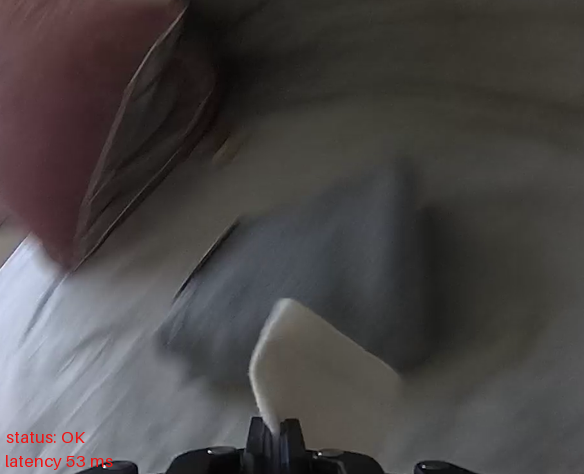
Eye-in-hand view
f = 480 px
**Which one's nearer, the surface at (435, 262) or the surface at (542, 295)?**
Pretty sure it's the surface at (542, 295).

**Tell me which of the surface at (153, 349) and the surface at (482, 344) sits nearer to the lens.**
That would be the surface at (482, 344).

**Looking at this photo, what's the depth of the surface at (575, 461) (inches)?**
6.9 inches or so.

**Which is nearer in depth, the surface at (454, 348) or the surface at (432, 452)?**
Closer: the surface at (432, 452)

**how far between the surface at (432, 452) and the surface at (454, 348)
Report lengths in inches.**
Estimated: 2.6 inches.

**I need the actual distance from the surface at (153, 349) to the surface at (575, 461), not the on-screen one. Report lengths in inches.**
roughly 15.0 inches

